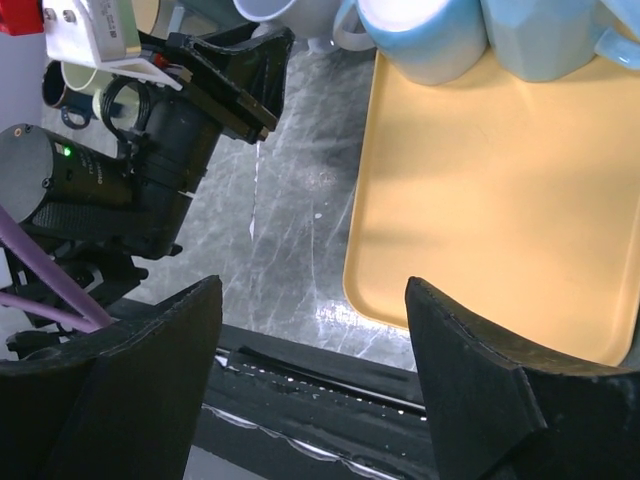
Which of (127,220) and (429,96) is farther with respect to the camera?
(429,96)

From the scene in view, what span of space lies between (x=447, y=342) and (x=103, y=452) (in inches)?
3.08

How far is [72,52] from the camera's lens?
0.199 meters

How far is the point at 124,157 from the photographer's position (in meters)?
0.246

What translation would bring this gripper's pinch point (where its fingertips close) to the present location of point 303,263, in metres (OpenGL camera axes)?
(-0.020, -0.008, -0.258)

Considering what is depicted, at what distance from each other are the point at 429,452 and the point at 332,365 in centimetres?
11.6

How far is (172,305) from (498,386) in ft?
0.279

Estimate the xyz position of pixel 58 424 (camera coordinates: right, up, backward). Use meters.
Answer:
(-0.042, -0.029, -0.061)

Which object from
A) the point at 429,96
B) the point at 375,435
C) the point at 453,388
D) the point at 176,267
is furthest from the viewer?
the point at 176,267

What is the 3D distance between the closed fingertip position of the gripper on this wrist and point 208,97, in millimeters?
165

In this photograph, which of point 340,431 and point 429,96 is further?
point 340,431

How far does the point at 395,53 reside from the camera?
289 mm

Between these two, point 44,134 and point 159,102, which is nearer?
point 44,134

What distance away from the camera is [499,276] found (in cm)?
31.2

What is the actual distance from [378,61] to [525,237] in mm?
200

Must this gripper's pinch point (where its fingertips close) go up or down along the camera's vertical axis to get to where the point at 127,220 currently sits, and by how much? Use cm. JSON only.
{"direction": "up", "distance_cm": 2.9}

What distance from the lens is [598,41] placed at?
259 millimetres

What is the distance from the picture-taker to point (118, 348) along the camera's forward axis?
0.262 feet

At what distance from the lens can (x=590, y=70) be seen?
0.282 meters

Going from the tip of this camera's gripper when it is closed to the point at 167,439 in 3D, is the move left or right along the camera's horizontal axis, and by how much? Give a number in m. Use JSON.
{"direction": "left", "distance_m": 0.036}

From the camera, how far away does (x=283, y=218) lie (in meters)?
0.421

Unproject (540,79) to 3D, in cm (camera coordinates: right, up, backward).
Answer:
(16.0, 12.0, -29.3)

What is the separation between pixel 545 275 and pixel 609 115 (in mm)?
122

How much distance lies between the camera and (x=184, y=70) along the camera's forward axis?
23.2cm

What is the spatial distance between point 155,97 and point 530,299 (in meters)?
0.304

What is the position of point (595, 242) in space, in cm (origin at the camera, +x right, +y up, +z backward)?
(19.3, -0.3, -28.0)

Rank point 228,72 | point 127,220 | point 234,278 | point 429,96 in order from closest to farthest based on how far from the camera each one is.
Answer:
point 127,220 → point 228,72 → point 429,96 → point 234,278
